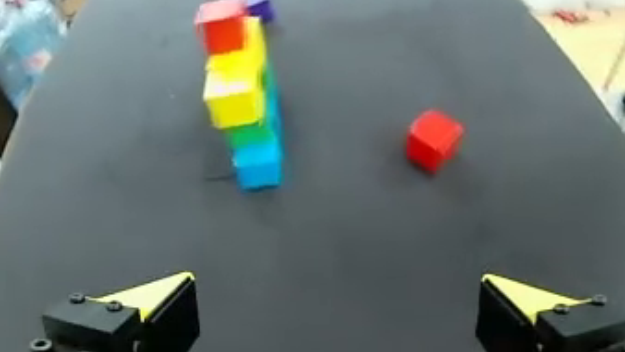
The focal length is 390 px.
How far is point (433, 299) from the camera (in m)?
0.24
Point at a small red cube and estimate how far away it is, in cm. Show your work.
Position in the image: (435, 134)
Edge pixels: (415, 164), (447, 116)
Apparent size = √((447 - 415)² + (164 - 116)²) = 58 px
Real size ≈ 4.6 cm
Distance from the camera = focal length · real size / apparent size = 390 · 4.6 / 58 = 30.9 cm
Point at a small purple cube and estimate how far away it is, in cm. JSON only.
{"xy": [257, 4], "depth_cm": 43.8}
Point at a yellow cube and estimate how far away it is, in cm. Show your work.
Position in the image: (233, 97)
Edge pixels: (234, 75), (234, 126)
Apparent size = 126 - 75 = 51 px
Real size ≈ 3.6 cm
Distance from the camera = focal length · real size / apparent size = 390 · 3.6 / 51 = 27.5 cm
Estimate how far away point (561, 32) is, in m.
1.67
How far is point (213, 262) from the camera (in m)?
0.27
